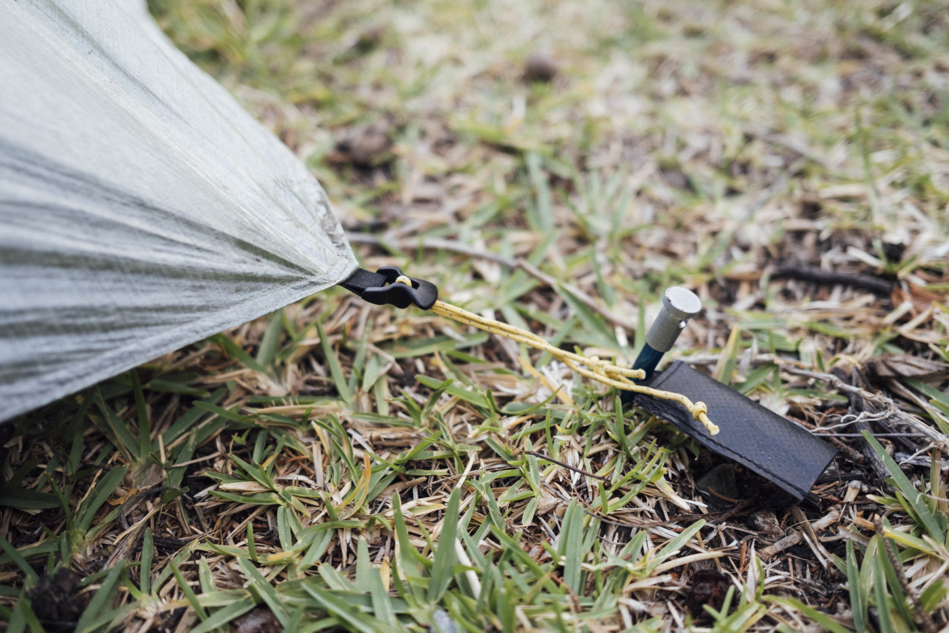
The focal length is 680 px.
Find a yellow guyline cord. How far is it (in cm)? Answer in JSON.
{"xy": [572, 359], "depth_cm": 23.8}
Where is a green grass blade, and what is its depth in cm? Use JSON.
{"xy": [445, 550], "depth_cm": 20.3}
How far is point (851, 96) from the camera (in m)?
0.371
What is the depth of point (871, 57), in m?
0.392
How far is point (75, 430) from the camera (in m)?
0.234
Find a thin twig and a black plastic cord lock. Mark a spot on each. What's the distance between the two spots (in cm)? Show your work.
Thin twig: at (835, 278), depth ≈ 28.7 cm
Black plastic cord lock: at (391, 288), depth ≈ 22.1 cm
Difference across the image ≈ 18.1 cm
Depth difference = 28.7 - 22.1 = 6.6 cm
Total distance = sqrt(difference across the image^2 + depth difference^2) = sqrt(18.1^2 + 6.6^2) = 19.3 cm
